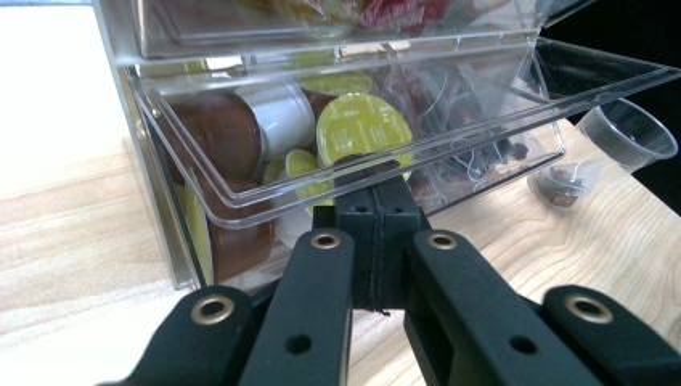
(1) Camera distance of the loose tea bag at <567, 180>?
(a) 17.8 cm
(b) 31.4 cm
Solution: (b) 31.4 cm
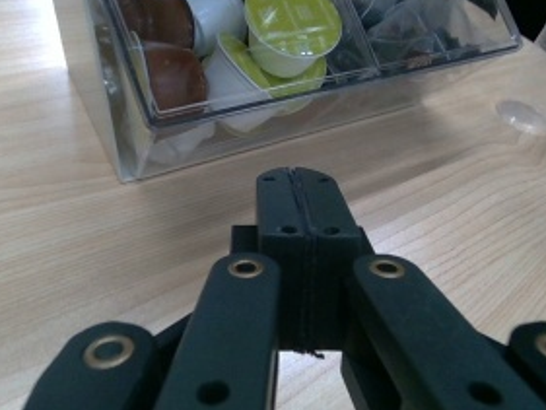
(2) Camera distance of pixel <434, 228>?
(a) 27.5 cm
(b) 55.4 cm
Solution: (a) 27.5 cm
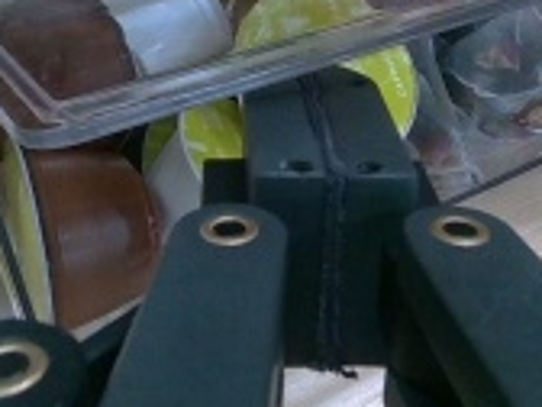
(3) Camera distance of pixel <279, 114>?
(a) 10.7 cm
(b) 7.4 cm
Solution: (a) 10.7 cm
